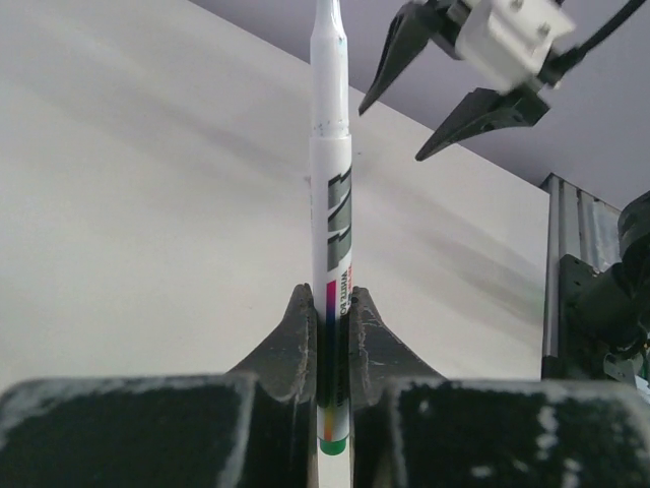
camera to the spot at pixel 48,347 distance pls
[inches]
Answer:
~10.1 in
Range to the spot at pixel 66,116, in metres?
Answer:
~0.400 m
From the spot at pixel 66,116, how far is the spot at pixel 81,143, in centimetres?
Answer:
~4.2 cm
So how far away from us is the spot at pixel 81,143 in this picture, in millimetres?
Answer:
~381 mm
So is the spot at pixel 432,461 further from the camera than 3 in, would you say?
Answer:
no
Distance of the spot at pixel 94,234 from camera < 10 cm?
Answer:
no
